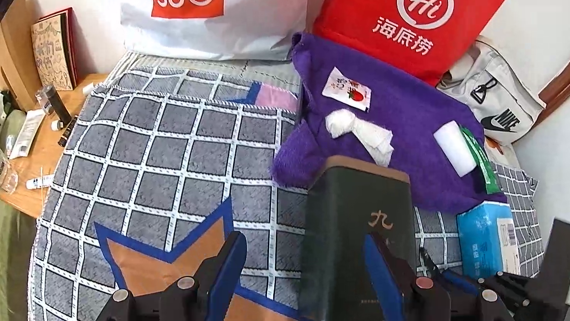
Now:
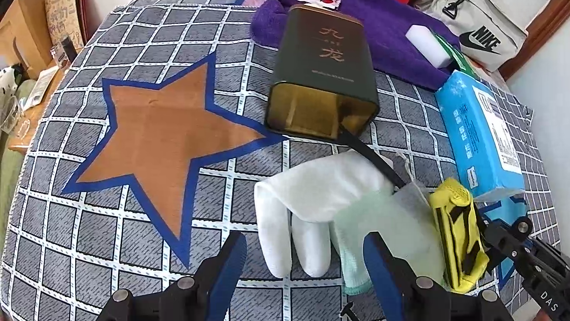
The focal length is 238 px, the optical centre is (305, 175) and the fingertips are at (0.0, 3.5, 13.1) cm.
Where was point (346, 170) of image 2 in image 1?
out of view
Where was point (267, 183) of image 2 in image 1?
out of view
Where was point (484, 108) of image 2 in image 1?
[503, 243]
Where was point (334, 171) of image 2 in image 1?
out of view
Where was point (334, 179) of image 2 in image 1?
out of view
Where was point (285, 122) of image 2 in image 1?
[319, 313]
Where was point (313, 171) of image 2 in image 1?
out of view
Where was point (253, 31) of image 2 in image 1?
[277, 172]
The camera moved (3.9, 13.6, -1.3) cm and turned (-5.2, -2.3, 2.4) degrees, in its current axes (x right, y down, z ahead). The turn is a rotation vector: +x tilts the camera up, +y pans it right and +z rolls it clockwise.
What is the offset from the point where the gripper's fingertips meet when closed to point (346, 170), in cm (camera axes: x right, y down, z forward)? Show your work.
In image 1: out of view, so can't triangulate
Estimated depth ≈ 17.1 cm
Right of the camera = (x - centre x) * depth / focal length = (346 - 305) * 17.1 / 238 = 2.9 cm
Down from the camera = (y - centre y) * depth / focal length = (170 - 175) * 17.1 / 238 = -0.4 cm
From the fingertips = (right, down, depth) - fingertips = (2.9, -0.4, 17.1) - (0.0, 3.5, 13.1) = (2.9, -3.9, 4.0) cm
If I closed now, would that point be between the fingertips? no
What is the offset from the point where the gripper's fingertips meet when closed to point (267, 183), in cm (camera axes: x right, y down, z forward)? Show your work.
In image 1: out of view, so can't triangulate
Estimated depth ≈ 15.6 cm
Right of the camera = (x - centre x) * depth / focal length = (267 - 305) * 15.6 / 238 = -2.5 cm
Down from the camera = (y - centre y) * depth / focal length = (183 - 175) * 15.6 / 238 = 0.5 cm
From the fingertips = (right, down, depth) - fingertips = (-2.5, 0.5, 15.6) - (0.0, 3.5, 13.1) = (-2.5, -3.0, 2.5) cm
If I closed now, would that point be between the fingertips? no
